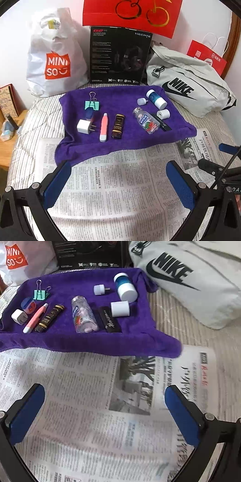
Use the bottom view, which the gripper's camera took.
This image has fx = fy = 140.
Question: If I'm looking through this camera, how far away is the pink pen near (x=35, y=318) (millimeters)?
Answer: 278 mm

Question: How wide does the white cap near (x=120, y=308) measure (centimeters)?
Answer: 3.4 cm

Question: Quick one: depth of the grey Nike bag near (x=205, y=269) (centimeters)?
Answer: 17.7 cm

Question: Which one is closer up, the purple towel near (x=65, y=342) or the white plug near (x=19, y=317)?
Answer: the purple towel

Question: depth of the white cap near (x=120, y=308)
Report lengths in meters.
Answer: 0.250 m

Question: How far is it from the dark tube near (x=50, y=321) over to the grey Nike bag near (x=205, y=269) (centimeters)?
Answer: 32.0 cm

